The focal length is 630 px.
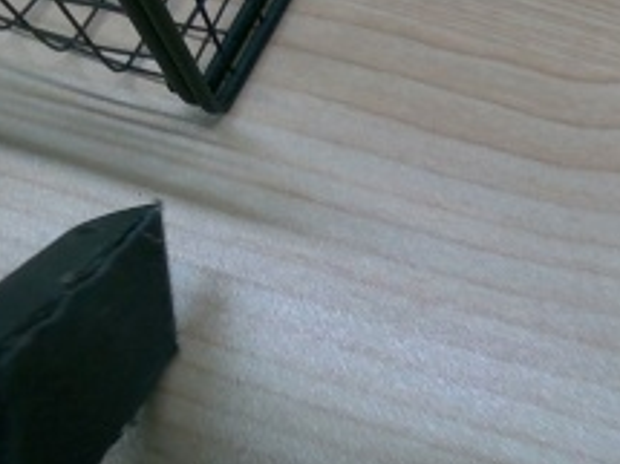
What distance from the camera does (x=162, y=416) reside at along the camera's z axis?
98 mm

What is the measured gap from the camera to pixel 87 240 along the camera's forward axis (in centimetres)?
7.7

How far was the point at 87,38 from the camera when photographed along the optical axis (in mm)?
122

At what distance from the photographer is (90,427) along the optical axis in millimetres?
72

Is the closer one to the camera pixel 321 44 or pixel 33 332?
pixel 33 332

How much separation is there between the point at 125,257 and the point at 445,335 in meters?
0.048

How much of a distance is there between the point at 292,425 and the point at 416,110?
0.187 ft

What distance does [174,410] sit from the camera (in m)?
0.099

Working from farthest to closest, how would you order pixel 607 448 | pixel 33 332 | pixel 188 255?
pixel 188 255 → pixel 607 448 → pixel 33 332

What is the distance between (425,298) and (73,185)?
64 millimetres

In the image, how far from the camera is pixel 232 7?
127 millimetres

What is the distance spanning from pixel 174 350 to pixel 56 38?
0.222 feet

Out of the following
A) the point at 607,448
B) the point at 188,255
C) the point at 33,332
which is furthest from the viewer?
the point at 188,255

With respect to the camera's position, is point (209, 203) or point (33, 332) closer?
point (33, 332)

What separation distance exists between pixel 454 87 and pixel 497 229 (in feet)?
0.095

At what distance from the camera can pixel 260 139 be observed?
0.114m

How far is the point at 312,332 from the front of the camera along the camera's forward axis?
9.9 centimetres

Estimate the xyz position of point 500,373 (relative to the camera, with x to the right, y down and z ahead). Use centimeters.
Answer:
(2.9, 2.1, 9.2)

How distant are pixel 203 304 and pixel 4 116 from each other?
0.055 meters

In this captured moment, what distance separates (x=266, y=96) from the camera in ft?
0.386

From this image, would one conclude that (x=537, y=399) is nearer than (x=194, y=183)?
Yes

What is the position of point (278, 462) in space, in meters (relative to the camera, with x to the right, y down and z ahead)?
(-0.004, 0.033, 0.093)

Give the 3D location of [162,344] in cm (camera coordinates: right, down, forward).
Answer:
(-1.9, 1.5, 8.9)
